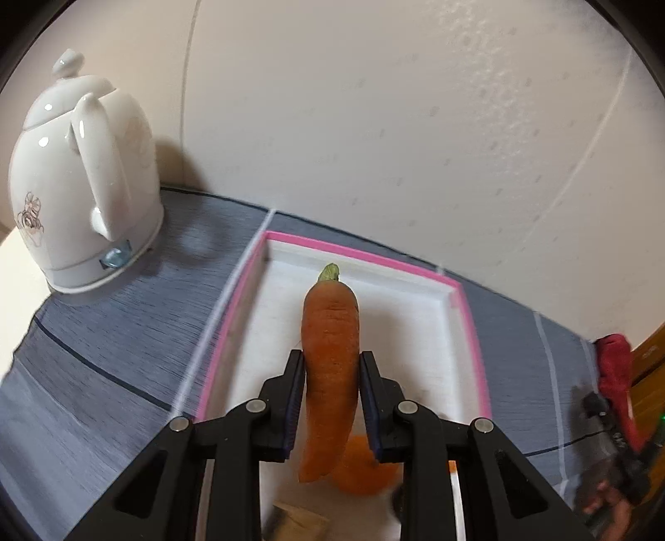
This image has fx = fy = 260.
Not the pixel distance, the real one: how far is point (151, 243) from point (373, 169) (metres)? Format: JSON
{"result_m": 0.220}
Not the pixel distance, the real one: how far is the carrot at (330, 374) from the orange fruit at (366, 475) (metres)? Format: JSON
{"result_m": 0.069}
Not the pixel distance, the real one: how far is point (422, 395) from point (179, 363) (metres)? Format: JSON
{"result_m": 0.180}
Not the pixel distance, the real one: how far is point (493, 222) from point (512, 402) (metres)? Format: JSON
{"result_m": 0.190}
How far is the orange fruit at (366, 475) from me, looking through this camera (metres)? Format: JSON
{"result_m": 0.113}
Depth estimate for point (179, 363), please. In metres, please. Format: JSON
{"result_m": 0.145}
The carrot at (330, 374) and point (151, 243): which of them is farther from the lens? Format: JSON
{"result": "point (151, 243)"}
Is it the case that point (422, 395) is closer to the camera than point (493, 222)? Format: JSON
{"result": true}
